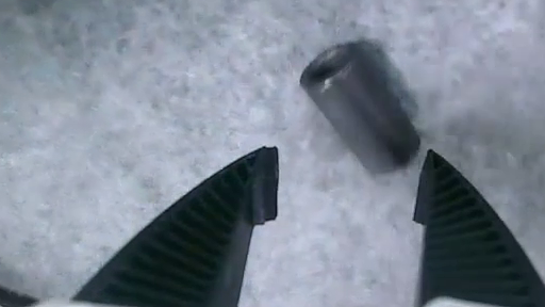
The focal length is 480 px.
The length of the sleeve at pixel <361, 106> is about 3.8 cm.
